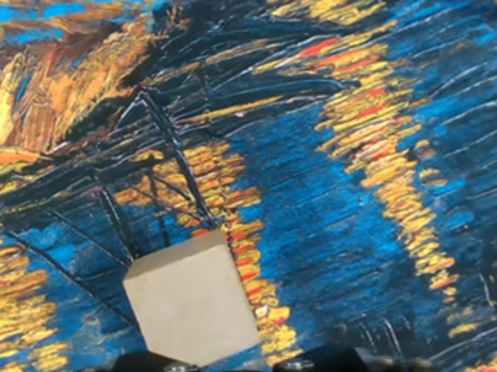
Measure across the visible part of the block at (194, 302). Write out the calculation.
Actual size ~ 6.0 cm
Endpoints: (138, 324), (242, 285)
Apparent size = sqrt((242 - 138)**2 + (324 - 285)**2) = 111 px
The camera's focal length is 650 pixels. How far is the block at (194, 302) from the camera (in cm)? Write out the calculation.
Distance from the camera = focal length * actual size / apparent size = 650 * 6.0 / 111 = 35.1 cm
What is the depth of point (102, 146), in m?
0.403
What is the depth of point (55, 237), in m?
0.406
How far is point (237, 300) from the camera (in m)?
0.355
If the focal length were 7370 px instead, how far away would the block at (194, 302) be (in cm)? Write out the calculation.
Distance from the camera = focal length * actual size / apparent size = 7370 * 6.0 / 111 = 398.4 cm
